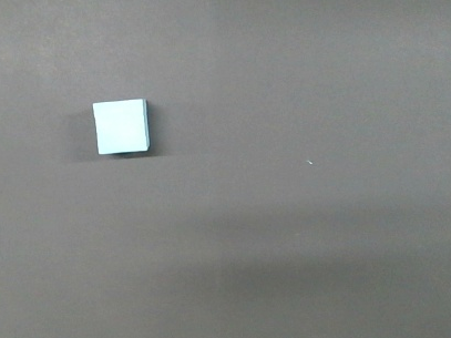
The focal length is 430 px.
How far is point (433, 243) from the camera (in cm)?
58.7
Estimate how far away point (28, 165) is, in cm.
56.8
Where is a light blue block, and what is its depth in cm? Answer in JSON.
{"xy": [120, 120], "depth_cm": 49.9}
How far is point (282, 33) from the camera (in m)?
0.531
